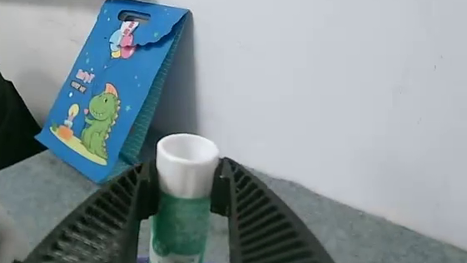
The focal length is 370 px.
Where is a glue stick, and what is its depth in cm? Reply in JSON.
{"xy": [179, 232], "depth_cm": 12.4}
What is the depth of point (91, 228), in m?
0.091
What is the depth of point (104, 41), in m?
0.601
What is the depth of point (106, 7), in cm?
62.8
